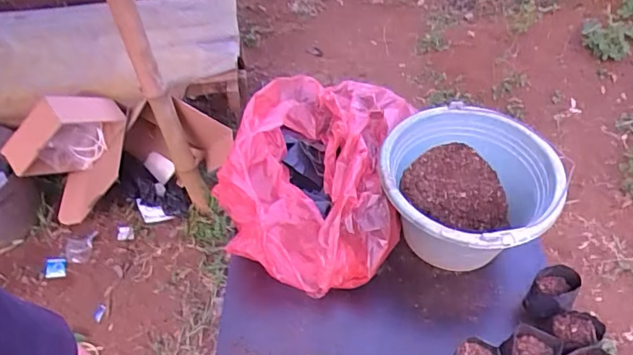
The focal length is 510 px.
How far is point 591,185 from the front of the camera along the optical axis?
1.951 meters

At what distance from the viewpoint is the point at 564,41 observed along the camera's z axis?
101.40 inches

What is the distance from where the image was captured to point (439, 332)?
2.439ft

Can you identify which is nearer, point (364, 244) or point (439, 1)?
point (364, 244)

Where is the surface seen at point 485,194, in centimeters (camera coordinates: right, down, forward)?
(27.4, 2.7, 83.0)

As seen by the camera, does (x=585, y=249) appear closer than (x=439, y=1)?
Yes

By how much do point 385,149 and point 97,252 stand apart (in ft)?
4.014

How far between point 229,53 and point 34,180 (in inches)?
29.54

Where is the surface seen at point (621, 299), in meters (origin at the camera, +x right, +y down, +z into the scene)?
(0.942, 0.378, 1.585)

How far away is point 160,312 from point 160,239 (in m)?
0.263

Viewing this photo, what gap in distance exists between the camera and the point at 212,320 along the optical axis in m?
1.499

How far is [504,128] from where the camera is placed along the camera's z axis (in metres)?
0.792

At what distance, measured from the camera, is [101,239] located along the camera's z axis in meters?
1.649

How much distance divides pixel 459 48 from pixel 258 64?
3.057ft

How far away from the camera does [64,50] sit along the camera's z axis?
5.265 ft

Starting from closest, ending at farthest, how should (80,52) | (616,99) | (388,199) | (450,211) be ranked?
(388,199), (450,211), (80,52), (616,99)

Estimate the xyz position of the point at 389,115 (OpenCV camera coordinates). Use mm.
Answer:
(120, -102, 846)

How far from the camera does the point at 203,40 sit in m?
1.643

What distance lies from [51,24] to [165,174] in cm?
58.4

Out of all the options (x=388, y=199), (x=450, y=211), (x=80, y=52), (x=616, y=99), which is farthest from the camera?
(x=616, y=99)

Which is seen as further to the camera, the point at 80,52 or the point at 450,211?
the point at 80,52

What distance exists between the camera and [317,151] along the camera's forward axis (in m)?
0.878

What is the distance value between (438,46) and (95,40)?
1.444 meters
